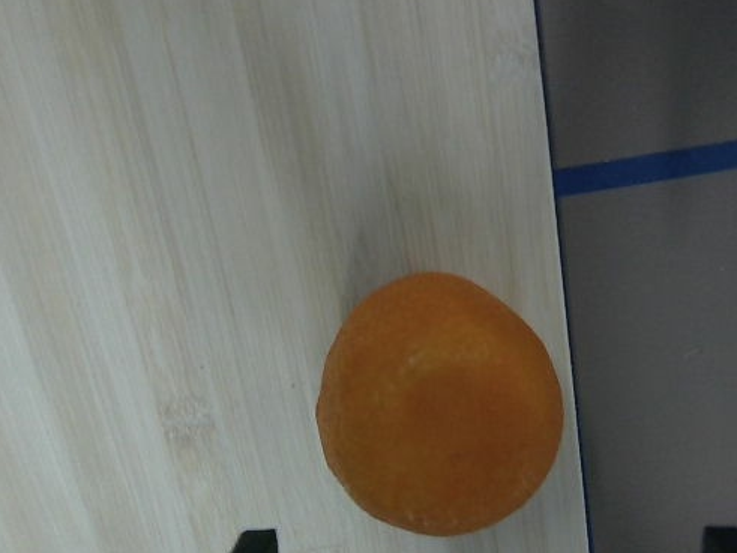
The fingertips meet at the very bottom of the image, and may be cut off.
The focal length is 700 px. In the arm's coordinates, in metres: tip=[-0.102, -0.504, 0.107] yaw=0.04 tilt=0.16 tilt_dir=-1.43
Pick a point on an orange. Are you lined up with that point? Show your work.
Orange: at (442, 403)
Spot straight below the gripper: (475, 487)
Gap right in the image ≈ -0.009 m
Gap up in the image ≈ 0.022 m
Image right, in the arm's axes = (cos(yaw), sin(yaw)) = (cos(0.04), sin(0.04)) = (0.999, 0.040)
Image up, in the arm's axes = (-sin(yaw), cos(yaw)) = (-0.040, 0.999)
Move = gap right × image right + gap up × image up = -0.009 × (0.999, 0.040) + 0.022 × (-0.040, 0.999) = (-0.010, 0.022) m
New position = tip + move = (-0.102, -0.504) + (-0.010, 0.022) = (-0.112, -0.482) m
Length of the move = √((-0.010)² + 0.022²) = 0.024 m
Lined up (within 0.02 m)? 0.024 ≥ 0.02, so no
